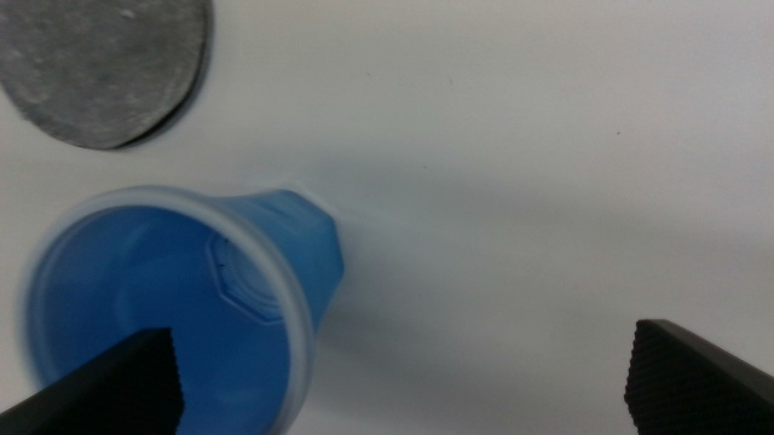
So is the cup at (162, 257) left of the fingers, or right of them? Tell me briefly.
From what I can see, left.

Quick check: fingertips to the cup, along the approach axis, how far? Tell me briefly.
Approx. 5.9 cm.

